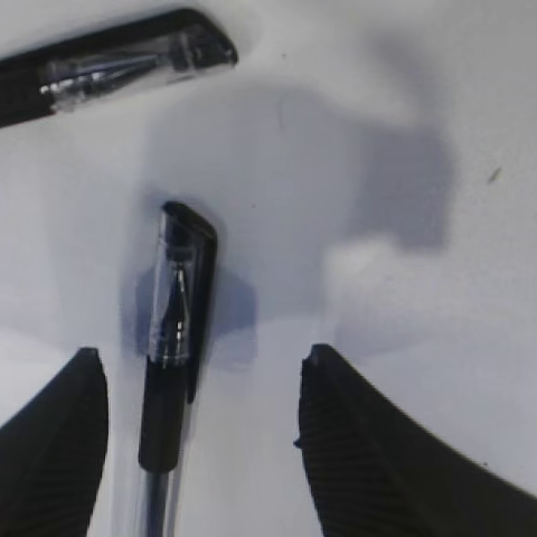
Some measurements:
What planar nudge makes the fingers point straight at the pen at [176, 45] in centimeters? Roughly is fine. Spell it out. zero centimetres left and six centimetres up
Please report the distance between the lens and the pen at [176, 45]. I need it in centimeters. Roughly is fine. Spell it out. eleven centimetres
